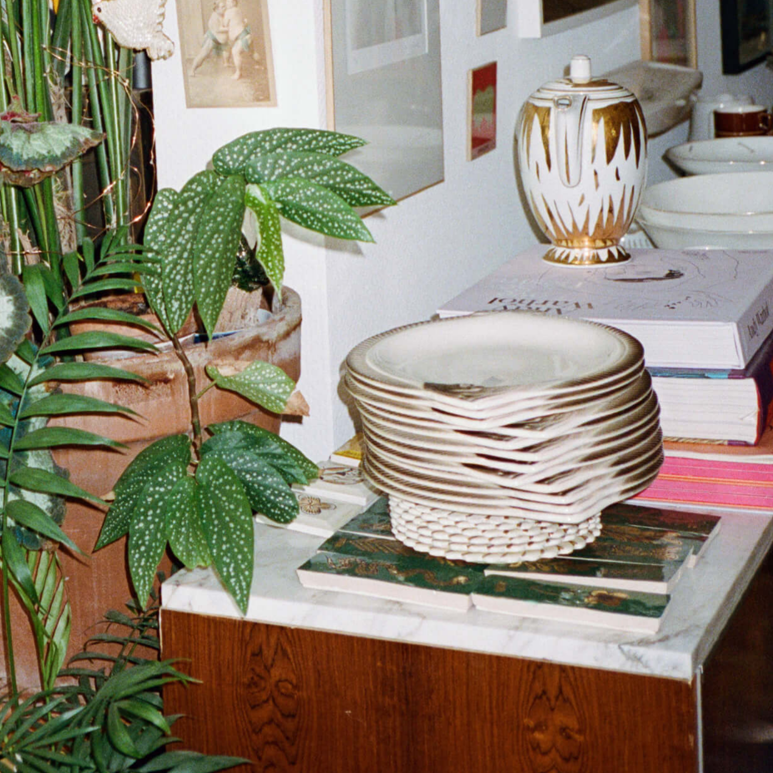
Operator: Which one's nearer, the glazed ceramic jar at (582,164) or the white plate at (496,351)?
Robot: the white plate
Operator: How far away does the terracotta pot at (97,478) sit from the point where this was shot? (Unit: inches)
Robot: 77.8 in
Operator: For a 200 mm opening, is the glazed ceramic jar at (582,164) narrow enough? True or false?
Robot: true
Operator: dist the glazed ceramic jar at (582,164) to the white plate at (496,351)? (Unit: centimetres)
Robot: 45.3 cm
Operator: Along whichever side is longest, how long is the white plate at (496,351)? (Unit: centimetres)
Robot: 24.2 cm
